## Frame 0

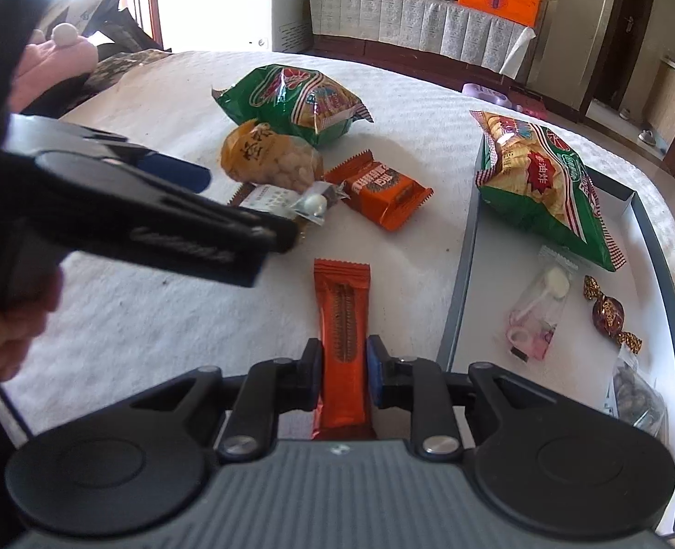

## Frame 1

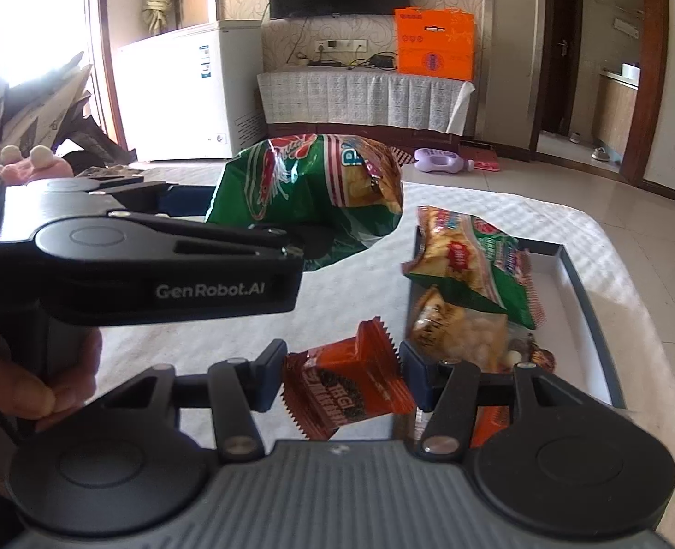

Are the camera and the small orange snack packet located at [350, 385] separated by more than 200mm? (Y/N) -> N
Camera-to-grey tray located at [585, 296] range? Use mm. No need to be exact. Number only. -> 258
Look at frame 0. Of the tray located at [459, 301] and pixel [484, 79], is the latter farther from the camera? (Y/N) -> Y
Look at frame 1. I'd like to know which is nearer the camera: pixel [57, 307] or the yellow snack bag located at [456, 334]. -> pixel [57, 307]
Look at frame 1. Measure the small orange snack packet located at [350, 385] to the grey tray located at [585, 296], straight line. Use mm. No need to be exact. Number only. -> 267
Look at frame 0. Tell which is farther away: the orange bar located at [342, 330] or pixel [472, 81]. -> pixel [472, 81]
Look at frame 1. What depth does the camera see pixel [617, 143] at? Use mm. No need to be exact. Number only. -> 2205
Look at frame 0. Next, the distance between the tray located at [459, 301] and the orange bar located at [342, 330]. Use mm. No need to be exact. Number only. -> 62
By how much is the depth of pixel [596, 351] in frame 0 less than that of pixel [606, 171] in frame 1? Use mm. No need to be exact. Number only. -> 1866
